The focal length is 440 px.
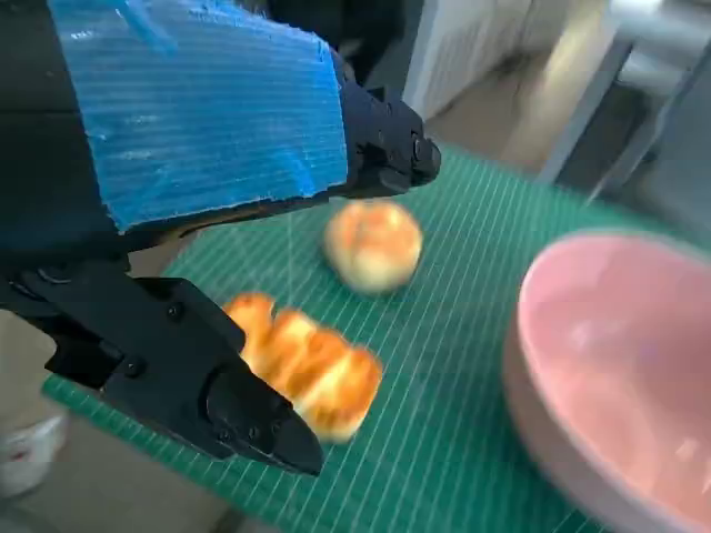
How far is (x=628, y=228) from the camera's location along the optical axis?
452mm

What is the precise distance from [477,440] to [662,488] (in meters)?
0.113

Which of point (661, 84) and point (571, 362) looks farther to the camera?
point (661, 84)

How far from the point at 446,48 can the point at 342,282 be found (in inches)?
65.46

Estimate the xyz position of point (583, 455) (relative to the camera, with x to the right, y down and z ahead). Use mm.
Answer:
(100, 81, 187)

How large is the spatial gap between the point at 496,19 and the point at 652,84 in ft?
3.567

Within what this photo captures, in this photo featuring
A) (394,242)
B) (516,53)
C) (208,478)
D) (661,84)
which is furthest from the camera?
(516,53)

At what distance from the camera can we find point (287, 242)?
1.201 feet

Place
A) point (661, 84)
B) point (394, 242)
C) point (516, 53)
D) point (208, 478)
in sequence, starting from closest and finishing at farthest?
point (208, 478) → point (394, 242) → point (661, 84) → point (516, 53)

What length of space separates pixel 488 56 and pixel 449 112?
1.581 ft

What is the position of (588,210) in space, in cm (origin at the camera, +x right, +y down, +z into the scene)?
(25.0, -6.3, 46.3)

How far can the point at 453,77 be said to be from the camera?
191.4 cm

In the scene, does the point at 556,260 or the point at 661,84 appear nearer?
the point at 556,260

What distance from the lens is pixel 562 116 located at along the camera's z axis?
6.856ft

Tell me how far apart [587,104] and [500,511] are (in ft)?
4.630

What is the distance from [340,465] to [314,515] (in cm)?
3.0

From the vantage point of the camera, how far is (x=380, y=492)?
0.248m

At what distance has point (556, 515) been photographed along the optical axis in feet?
0.833

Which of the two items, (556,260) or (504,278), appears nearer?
(556,260)

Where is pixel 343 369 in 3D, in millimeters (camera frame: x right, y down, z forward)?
(-6, 61, 264)

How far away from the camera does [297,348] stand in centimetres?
26.1

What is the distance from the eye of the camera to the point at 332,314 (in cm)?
32.6

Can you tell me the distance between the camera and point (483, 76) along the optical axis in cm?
224.4
